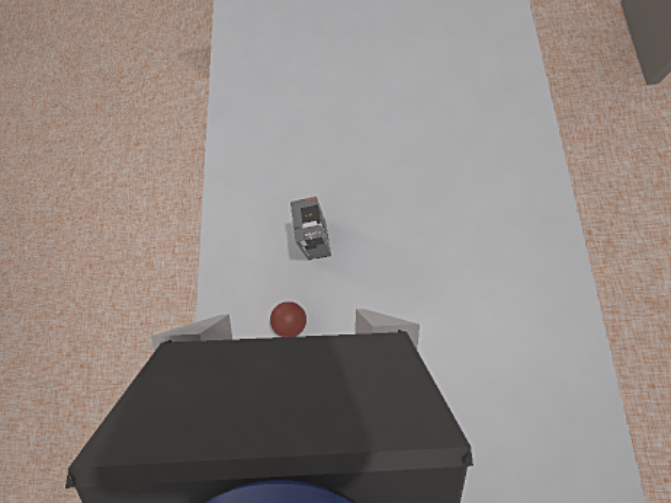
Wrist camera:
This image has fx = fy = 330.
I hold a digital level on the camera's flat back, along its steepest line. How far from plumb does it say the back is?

70 degrees.

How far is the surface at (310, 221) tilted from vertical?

90 degrees.

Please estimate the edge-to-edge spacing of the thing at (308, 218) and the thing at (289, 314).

3.1 inches.

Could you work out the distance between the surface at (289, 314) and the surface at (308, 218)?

5.6 inches.

